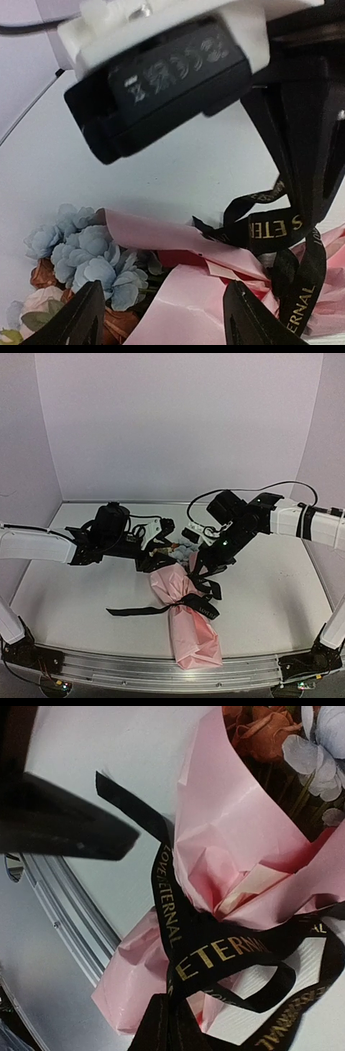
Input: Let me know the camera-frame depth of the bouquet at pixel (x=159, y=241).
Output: 8.1 inches
